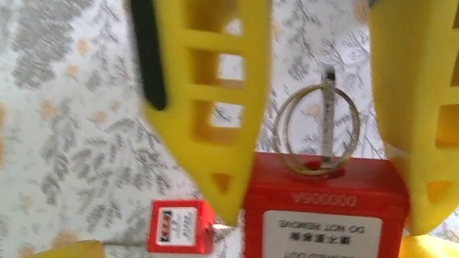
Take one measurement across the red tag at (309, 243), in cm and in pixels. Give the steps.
Actual span: about 3.6 cm
Edges: (244, 234), (397, 256)
Span in the image = sqrt((397 - 244)^2 + (256 - 234)^2) = 155 px
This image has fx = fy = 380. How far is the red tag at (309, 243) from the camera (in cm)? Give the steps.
Distance from the camera = focal length * actual span / span in the image = 380 * 3.6 / 155 = 8.8 cm
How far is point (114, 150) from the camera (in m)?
0.336
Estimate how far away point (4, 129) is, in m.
0.379
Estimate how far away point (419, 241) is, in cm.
8.5
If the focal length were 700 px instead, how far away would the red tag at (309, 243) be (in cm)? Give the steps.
Distance from the camera = focal length * actual span / span in the image = 700 * 3.6 / 155 = 16.3 cm
